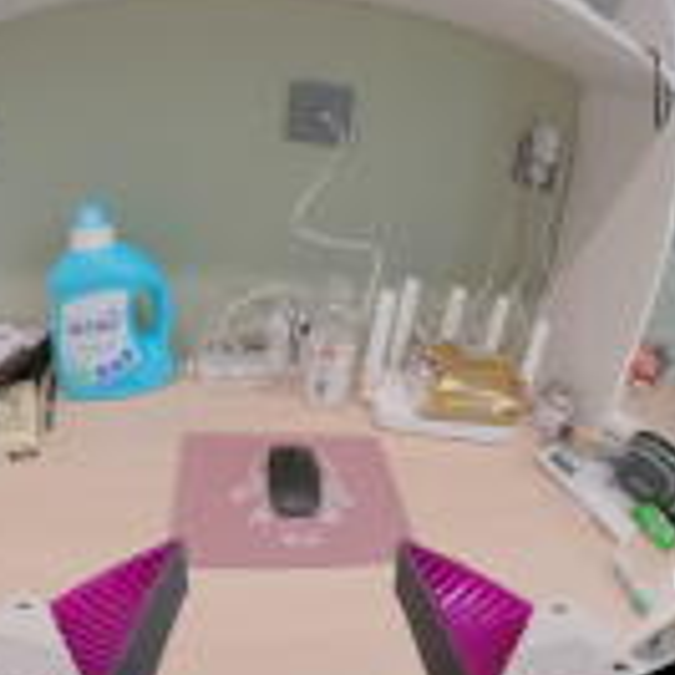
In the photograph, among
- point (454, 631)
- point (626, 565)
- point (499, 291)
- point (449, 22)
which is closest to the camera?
point (454, 631)

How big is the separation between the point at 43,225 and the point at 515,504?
0.790 m

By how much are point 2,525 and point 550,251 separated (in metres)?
0.927

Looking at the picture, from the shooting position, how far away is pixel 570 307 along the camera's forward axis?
70.1cm

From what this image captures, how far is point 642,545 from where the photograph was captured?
17.85 inches

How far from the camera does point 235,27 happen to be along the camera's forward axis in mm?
503

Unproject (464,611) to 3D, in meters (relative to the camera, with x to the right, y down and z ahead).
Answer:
(0.038, 0.075, 0.104)

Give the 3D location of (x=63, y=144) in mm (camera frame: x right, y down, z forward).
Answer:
(-391, -301, 519)

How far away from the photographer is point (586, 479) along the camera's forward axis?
540mm

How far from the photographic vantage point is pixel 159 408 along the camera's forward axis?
580mm

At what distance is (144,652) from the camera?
0.085 metres

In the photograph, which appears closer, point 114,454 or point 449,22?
point 114,454

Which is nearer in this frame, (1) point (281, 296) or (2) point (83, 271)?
(2) point (83, 271)

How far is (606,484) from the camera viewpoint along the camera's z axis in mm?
558

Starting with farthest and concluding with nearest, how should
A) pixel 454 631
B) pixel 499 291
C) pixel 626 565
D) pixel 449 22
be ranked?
pixel 499 291, pixel 449 22, pixel 626 565, pixel 454 631

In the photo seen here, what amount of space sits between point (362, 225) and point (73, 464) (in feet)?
1.739

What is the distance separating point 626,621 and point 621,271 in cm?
49.6

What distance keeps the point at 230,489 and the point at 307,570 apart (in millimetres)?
133

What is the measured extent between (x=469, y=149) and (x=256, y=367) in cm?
48.7

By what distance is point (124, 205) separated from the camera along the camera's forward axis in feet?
1.925

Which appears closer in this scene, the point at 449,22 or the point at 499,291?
the point at 449,22

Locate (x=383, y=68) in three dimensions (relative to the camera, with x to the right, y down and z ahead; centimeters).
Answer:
(7.8, -40.1, 56.9)

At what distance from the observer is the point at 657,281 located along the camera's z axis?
51.5 centimetres
